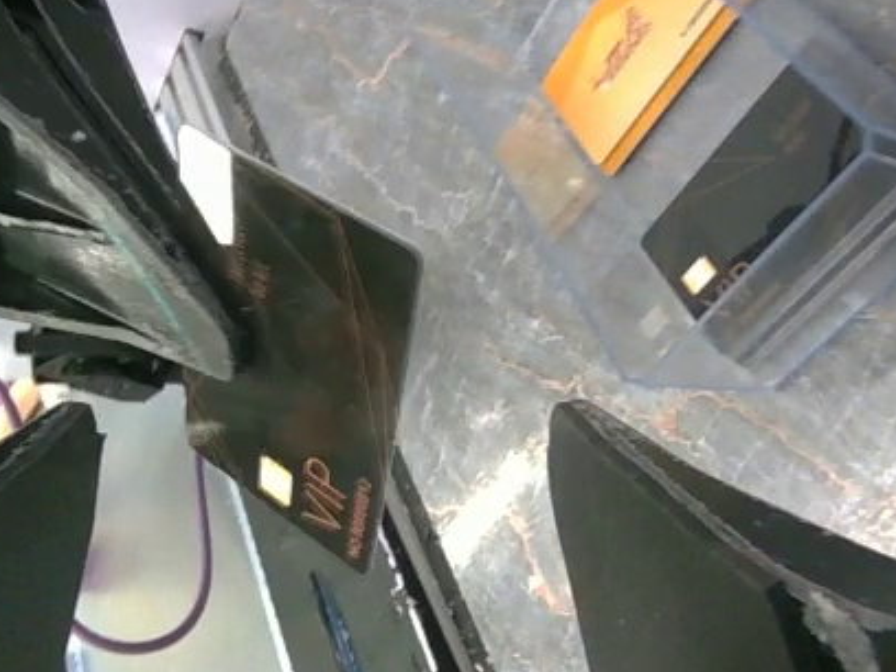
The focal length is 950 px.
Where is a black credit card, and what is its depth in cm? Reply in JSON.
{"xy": [785, 152], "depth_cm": 30.5}
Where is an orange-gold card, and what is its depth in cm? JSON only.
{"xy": [655, 25], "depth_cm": 35.5}
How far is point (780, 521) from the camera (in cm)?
9.3
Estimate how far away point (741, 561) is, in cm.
8.3
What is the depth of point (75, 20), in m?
0.188
